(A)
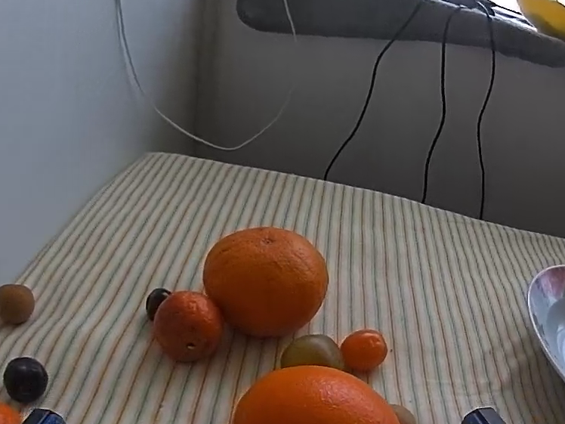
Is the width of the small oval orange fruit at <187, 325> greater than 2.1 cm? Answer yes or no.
yes
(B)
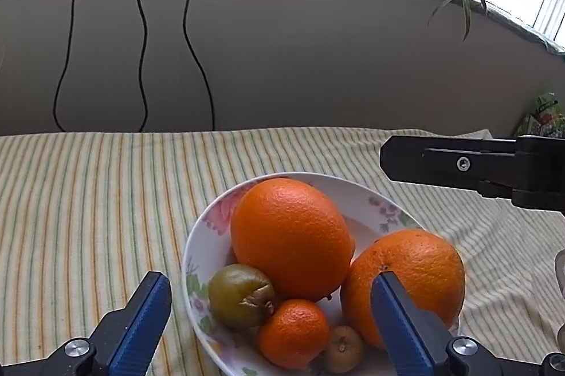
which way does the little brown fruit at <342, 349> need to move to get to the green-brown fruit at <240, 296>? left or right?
left
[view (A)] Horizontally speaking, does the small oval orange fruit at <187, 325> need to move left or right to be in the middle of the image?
right
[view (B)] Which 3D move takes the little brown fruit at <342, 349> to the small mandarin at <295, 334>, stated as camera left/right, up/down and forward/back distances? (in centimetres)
left by 2.7 cm / up by 1.7 cm / back by 1.4 cm
